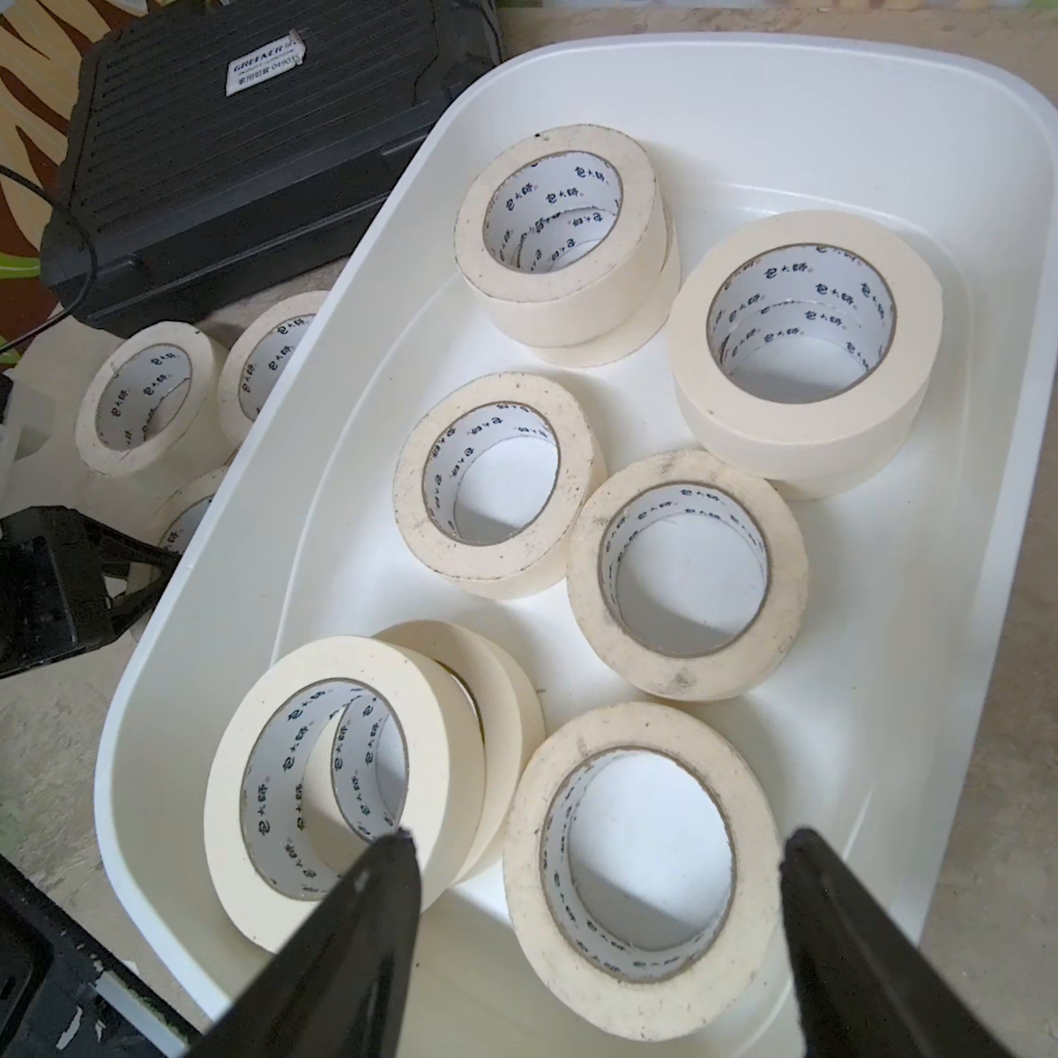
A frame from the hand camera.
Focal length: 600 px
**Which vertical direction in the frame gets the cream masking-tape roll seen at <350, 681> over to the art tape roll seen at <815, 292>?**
up

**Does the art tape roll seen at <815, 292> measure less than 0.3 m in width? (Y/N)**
Y

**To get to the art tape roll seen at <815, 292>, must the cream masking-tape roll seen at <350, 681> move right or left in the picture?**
right

